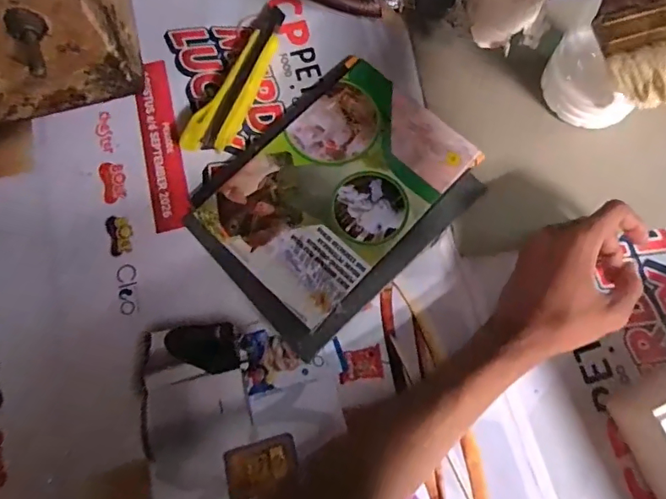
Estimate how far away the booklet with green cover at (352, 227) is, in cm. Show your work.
Opposite edges: (237, 287), (426, 108)
Actual size: about 22.8 cm
Apparent size = sqrt((426 - 237)^2 + (287 - 108)^2) = 260 px
Focal length: about 500 px
Depth = focal length * actual size / apparent size = 500 * 22.8 / 260 = 43.8 cm
